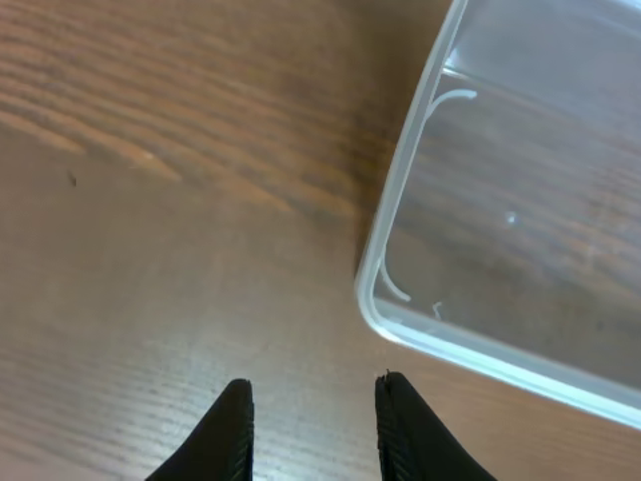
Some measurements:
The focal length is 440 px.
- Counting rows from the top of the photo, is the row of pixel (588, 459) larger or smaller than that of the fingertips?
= larger
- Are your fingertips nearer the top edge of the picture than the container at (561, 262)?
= no
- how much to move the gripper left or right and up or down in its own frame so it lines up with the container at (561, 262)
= 153 millimeters to the right, 69 millimeters down
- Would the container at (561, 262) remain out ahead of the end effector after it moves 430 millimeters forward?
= no
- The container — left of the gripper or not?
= no
